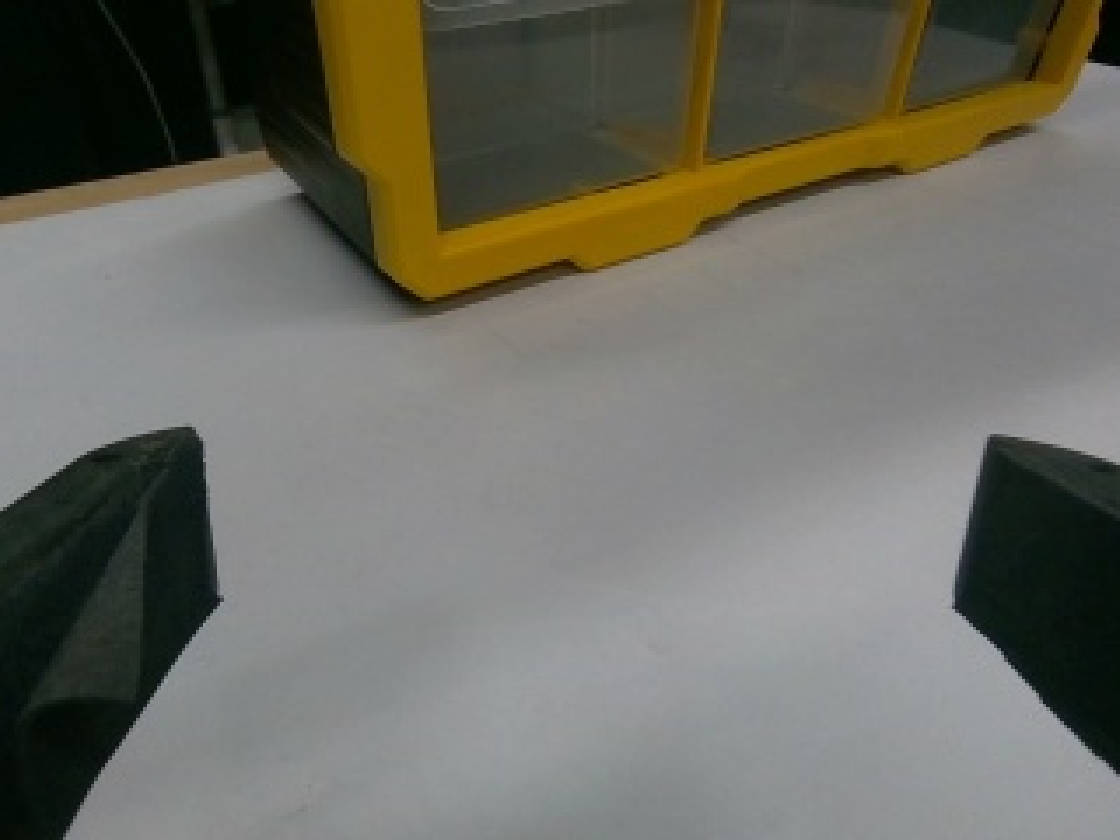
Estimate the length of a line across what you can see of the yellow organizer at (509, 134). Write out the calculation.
Actual span ≈ 34.0 cm
Opposite edges: (271, 148), (974, 148)
Span in the image = 974 - 271 = 703 px
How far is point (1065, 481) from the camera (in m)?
0.08
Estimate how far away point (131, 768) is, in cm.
14.2
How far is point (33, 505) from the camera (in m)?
0.07
